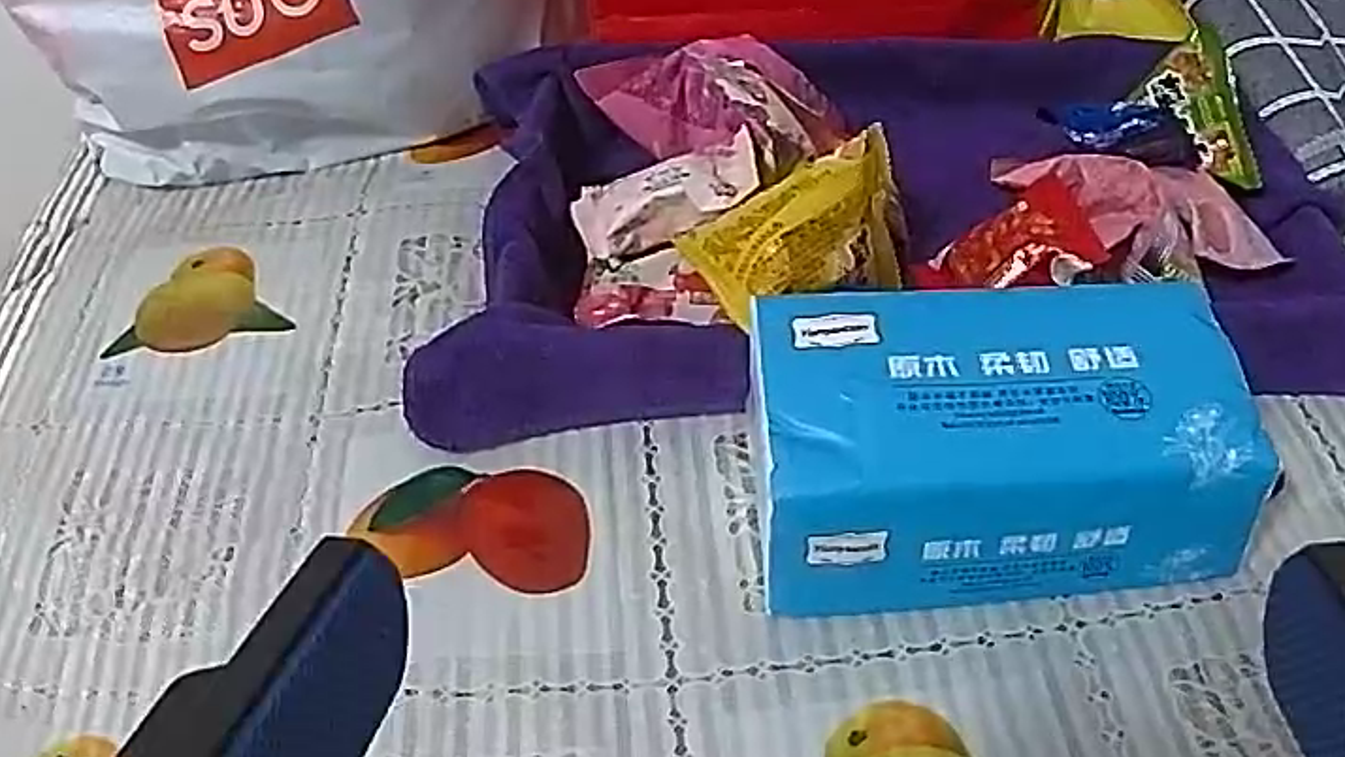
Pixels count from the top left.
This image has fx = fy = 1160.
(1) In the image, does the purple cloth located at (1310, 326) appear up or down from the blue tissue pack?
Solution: Up.
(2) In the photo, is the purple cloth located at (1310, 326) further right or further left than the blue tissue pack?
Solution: Right.
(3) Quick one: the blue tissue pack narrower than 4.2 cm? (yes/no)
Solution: No.
